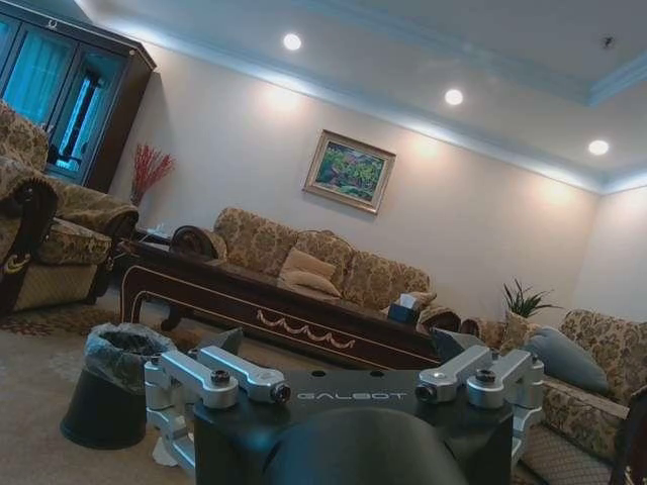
(1) Camera-to-bin located at (109, 384) range? Round it. Use a full sentence.
Solution: The distance from the camera to the bin located at (109, 384) comes out to 106 cm.
(2) I need the actual distance from the table located at (274, 314) to the bin located at (109, 384), not the on-screen one. Round it. Answer in a sentence.
Solution: The actual distance between the table located at (274, 314) and the bin located at (109, 384) is close to 81 cm.
(3) Give the depth of the table located at (274, 314) relative to the camera. Round it. Answer in a sentence.
Solution: The estimated depth of the table located at (274, 314) from the camera is 178 cm.
